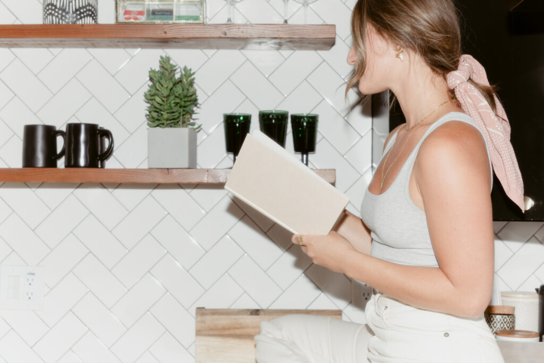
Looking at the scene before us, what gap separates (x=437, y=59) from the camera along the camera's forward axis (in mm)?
952

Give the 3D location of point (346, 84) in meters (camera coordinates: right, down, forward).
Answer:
(0.22, -0.29, 1.54)

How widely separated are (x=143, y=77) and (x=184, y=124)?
0.25 metres

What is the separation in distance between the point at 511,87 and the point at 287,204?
2.16 feet

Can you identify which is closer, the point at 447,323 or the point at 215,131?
the point at 447,323

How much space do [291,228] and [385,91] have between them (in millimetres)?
588

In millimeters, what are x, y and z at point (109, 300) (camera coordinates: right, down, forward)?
(-499, 366, 1564)

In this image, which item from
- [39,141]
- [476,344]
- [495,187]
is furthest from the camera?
[39,141]

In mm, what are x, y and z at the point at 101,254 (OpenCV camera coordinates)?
(-526, 226, 1570)

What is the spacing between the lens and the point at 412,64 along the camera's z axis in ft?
3.19

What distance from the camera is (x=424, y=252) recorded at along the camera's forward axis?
91cm

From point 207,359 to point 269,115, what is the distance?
27.8 inches

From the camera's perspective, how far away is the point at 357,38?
103cm

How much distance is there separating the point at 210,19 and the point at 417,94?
0.82 metres

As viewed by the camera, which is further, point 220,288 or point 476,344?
point 220,288

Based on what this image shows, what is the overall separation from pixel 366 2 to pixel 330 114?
1.89 feet

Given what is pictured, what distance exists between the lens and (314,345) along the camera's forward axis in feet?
3.76

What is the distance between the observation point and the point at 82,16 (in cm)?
143

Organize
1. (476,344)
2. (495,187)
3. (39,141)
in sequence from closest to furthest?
1. (476,344)
2. (495,187)
3. (39,141)

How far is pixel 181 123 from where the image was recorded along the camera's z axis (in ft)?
4.71

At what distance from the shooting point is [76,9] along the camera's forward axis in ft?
4.70

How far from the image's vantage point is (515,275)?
1551 millimetres

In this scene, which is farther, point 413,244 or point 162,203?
point 162,203
